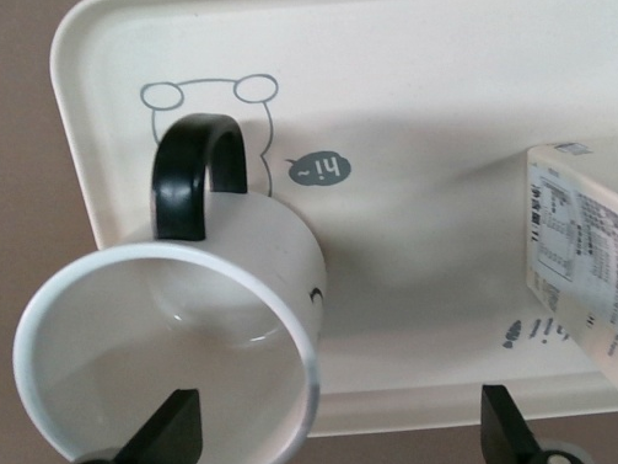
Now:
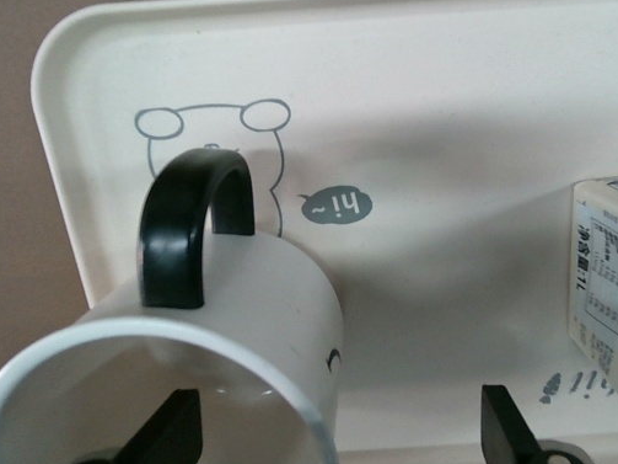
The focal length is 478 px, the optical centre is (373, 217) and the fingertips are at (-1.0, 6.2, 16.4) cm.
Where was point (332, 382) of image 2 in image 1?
[314, 311]
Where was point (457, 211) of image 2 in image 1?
[426, 173]
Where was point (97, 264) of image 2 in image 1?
[107, 222]
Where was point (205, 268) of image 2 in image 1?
[206, 212]
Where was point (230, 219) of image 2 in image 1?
[226, 178]
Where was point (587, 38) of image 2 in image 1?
[535, 20]
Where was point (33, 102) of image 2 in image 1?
[52, 76]
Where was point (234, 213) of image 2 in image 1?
[229, 172]
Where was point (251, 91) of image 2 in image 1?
[243, 67]
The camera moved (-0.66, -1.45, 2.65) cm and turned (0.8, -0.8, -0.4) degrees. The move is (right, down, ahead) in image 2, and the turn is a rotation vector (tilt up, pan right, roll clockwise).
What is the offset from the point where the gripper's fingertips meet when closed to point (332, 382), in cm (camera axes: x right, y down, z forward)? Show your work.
Match in image 1: (314, 311)
Lens distortion: small
With the camera's turn undone = (314, 311) rotated by (-0.8, 0.8, 0.4) degrees = (320, 317)
Parallax in y = 317 − 382 = -65 px
Pixels from centre = 317 − 217 = 100 px
Depth = (focal length × move down − pixels from centre × move ahead) ÷ parallax = (478 × (-1.45) − 100 × 2.65) ÷ (-65) = (-693.1 − 265) ÷ (-65) = -958.1 ÷ (-65) = 14.7 cm
Right of the camera = (x − centre x) × depth ÷ focal length = (332 − 373) × 14.7 ÷ 478 = -1.3 cm
Down from the camera = (y − centre y) × depth ÷ focal length = (382 − 217) × 14.7 ÷ 478 = 5.1 cm
Offset = (right, down, depth) − fingertips = (-1.3, 5.1, 14.7) − (-1.0, 6.2, 16.4) = (-0.3, -1.1, -1.7) cm
Between the fingers? maybe
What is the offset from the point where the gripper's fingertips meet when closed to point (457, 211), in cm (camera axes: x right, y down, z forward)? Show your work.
Match in image 1: (426, 173)
Lens distortion: small
With the camera's turn undone = (426, 173) rotated by (-0.8, 0.8, 0.4) degrees = (433, 180)
Parallax in y = 180 − 211 = -31 px
Pixels from centre = 180 − 217 = -37 px
Depth = (focal length × move down − pixels from centre × move ahead) ÷ parallax = (478 × (-1.45) − (-37) × 2.65) ÷ (-31) = (-693.1 − (-98.05)) ÷ (-31) = -595.05 ÷ (-31) = 19.2 cm
Right of the camera = (x − centre x) × depth ÷ focal length = (457 − 373) × 19.2 ÷ 478 = 3.4 cm
Down from the camera = (y − centre y) × depth ÷ focal length = (211 − 217) × 19.2 ÷ 478 = -0.2 cm
Offset = (right, down, depth) − fingertips = (3.4, -0.2, 19.2) − (-1.0, 6.2, 16.4) = (4.4, -6.4, 2.8) cm
Between the fingers? no
